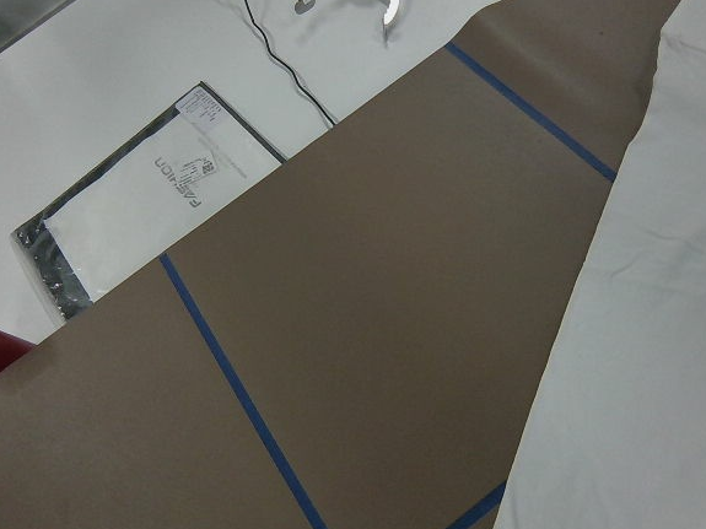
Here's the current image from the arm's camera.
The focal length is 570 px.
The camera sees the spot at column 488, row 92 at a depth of 60.9 centimetres.
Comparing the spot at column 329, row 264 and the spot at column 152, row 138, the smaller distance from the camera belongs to the spot at column 329, row 264.
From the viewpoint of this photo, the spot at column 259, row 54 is 87.4 centimetres away.
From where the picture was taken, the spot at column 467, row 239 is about 54.5 centimetres away.
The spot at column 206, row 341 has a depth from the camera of 57.3 centimetres.
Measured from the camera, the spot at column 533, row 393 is 47.3 centimetres away.
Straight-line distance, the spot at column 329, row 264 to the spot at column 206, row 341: 14.5 centimetres.
